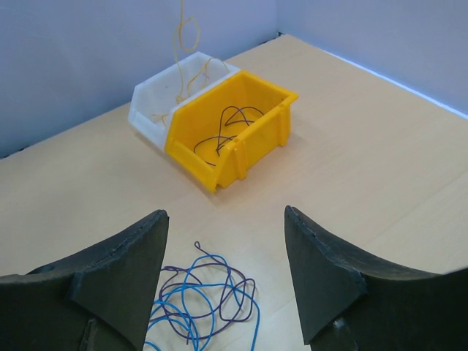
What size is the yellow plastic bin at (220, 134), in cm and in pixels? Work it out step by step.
Actual size: about 18.1 cm
Edge pixels: (183, 166), (279, 87)
Size in pixels = sqrt((279 - 183)^2 + (166 - 87)^2) = 124 px
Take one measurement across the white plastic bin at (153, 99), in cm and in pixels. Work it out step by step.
Actual size: about 18.1 cm
Edge pixels: (138, 131), (208, 55)
Size in pixels = sqrt((208 - 138)^2 + (131 - 55)^2) = 103 px
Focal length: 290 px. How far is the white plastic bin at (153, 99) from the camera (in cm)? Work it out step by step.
Depth = focal length * actual size / size in pixels = 290 * 18.1 / 103 = 51.0 cm
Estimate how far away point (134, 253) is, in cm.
9.9
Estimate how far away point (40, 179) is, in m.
0.489
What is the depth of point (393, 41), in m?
0.485
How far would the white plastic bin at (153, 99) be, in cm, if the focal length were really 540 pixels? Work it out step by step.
Depth = focal length * actual size / size in pixels = 540 * 18.1 / 103 = 94.9 cm
